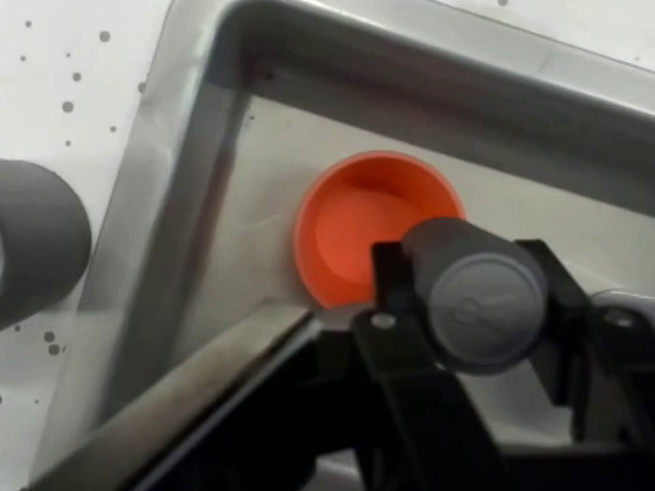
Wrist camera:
Input: From where the camera is, is the spot at pixel (493, 128) the more distant one compared to the spot at pixel (88, 45)?
Output: yes
Input: Calculate the distance from the spot at pixel (158, 66) to the sink @ (552, 59). I need it in m. Digits only.
Output: 0.113
Input: What distance is the sink @ (552, 59) from the camera at? I need it in m. Digits only.
Output: 0.203
Input: what is distance between the spot at pixel (632, 372) and the spot at pixel (88, 45)
I need it in m. Digits only.
Output: 0.167
Input: What distance is there between the spot at pixel (384, 188) and the spot at pixel (493, 128)? I need it in m. Digits only.
Output: 0.049
